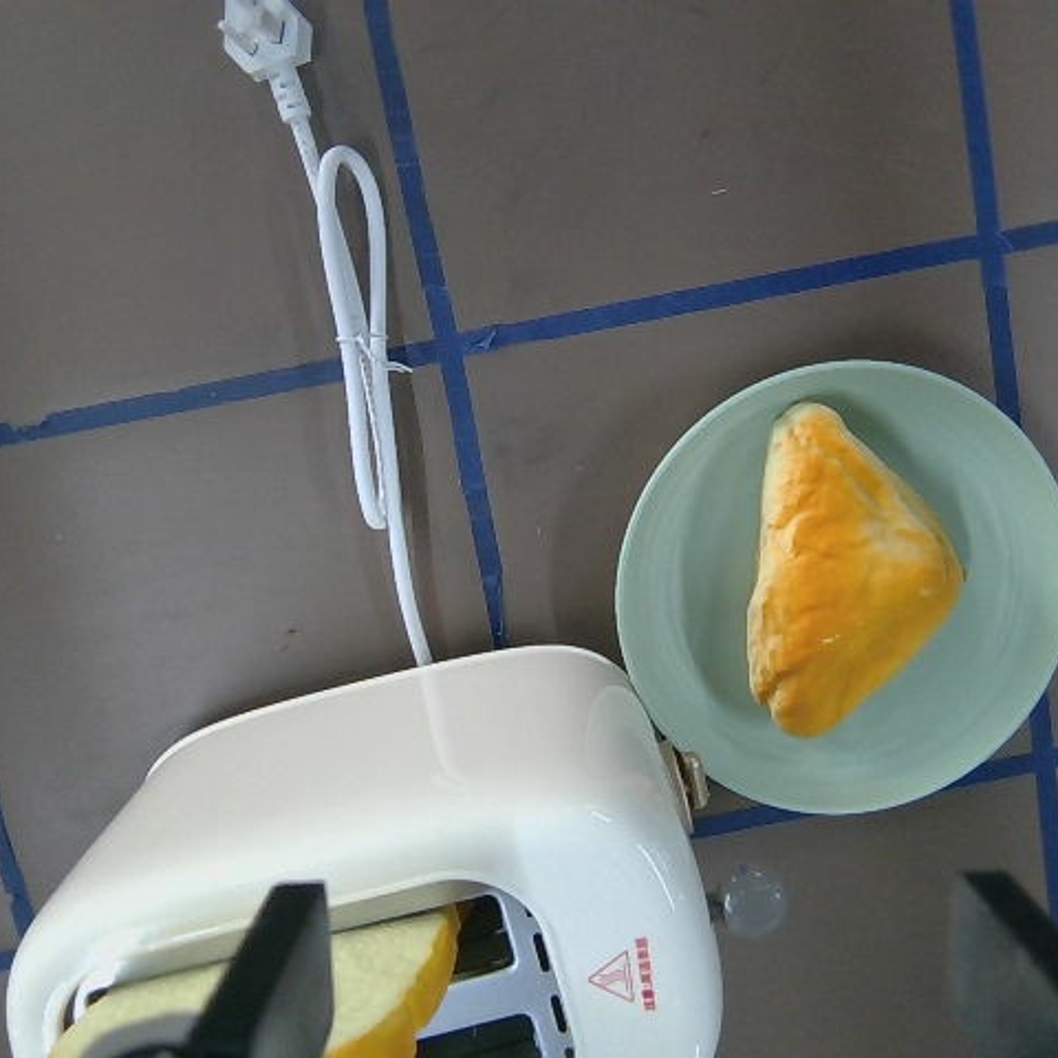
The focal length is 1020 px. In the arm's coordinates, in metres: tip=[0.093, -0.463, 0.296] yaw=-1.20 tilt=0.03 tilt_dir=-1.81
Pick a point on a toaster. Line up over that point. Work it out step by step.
Toaster: pixel (501, 783)
Going straight down, the gripper lands at: (571, 586)
Gap right in the image ≈ -0.027 m
Gap up in the image ≈ -0.039 m
Image right, in the arm's axes = (cos(yaw), sin(yaw)) = (cos(-1.20), sin(-1.20)) = (0.362, -0.932)
Image up, in the arm's axes = (-sin(yaw), cos(yaw)) = (0.932, 0.362)
Move = gap right * image right + gap up * image up = -0.027 * (0.362, -0.932) + (-0.039) * (0.932, 0.362) = (-0.046, 0.011) m
Goal = tip + move = (0.093, -0.463) + (-0.046, 0.011) = (0.047, -0.452) m
Length of the move = sqrt((-0.046)^2 + 0.011^2) = 0.047 m
Already lined up (within 0.02 m)? 0.047 >= 0.02, so no
